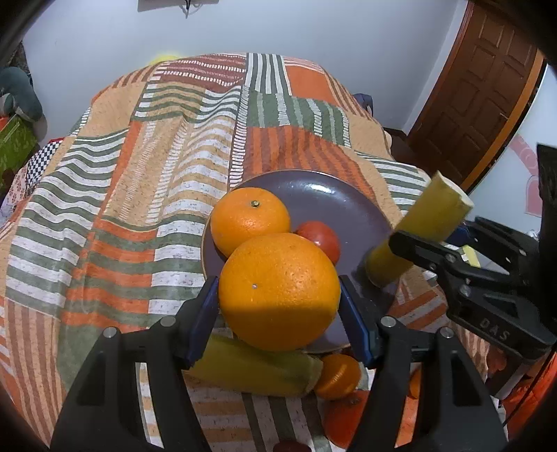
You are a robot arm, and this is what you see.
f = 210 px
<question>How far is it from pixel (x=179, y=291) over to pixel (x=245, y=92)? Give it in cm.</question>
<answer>35.0 centimeters.</answer>
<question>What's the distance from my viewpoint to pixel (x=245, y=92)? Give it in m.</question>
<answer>0.339 meters.</answer>
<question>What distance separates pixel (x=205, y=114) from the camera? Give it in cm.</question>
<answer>30.5 centimeters.</answer>
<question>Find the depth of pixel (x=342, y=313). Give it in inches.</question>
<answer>3.8 inches.</answer>
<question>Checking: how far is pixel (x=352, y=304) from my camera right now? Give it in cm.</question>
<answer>8.7 centimeters.</answer>
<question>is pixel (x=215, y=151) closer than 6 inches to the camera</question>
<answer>No.</answer>
